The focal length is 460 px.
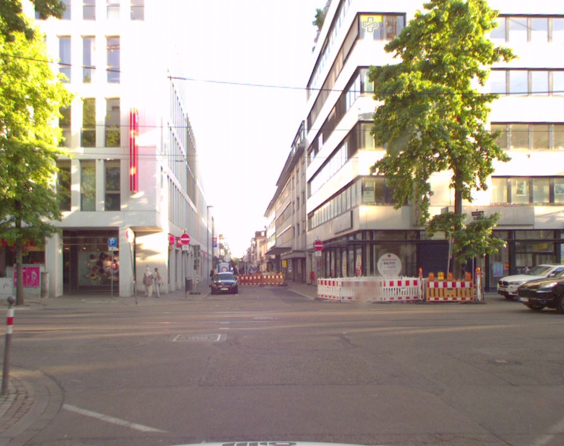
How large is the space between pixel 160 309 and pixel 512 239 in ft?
66.8

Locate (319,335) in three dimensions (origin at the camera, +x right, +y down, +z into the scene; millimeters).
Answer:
(867, 2666, 10983)

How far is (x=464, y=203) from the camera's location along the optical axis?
89.3ft

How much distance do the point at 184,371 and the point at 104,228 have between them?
20.0 meters

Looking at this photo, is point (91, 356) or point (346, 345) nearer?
point (91, 356)

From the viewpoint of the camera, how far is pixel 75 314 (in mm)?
16337

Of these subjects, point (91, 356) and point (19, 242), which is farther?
point (19, 242)

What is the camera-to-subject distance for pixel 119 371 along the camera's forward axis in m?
6.85

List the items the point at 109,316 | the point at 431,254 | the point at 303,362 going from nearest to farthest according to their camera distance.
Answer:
the point at 303,362 → the point at 109,316 → the point at 431,254

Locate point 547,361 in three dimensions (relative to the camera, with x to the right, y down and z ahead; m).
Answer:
(4.43, 2.32, 7.95)

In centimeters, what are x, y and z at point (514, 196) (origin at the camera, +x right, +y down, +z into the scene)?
(1345, -141, 2837)

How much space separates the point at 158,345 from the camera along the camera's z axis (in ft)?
30.7

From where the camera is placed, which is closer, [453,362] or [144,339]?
[453,362]

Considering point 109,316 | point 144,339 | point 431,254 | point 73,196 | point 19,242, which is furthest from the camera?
point 431,254

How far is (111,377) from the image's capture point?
6479 millimetres

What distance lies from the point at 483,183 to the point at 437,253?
563 centimetres

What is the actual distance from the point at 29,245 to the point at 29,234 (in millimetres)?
5121

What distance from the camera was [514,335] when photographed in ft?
36.1

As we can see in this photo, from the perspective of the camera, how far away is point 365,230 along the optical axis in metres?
26.5

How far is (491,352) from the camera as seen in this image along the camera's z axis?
8.61 metres

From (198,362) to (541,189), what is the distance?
2702cm

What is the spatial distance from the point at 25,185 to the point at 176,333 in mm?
13659

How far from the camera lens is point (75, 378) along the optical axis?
21.1ft
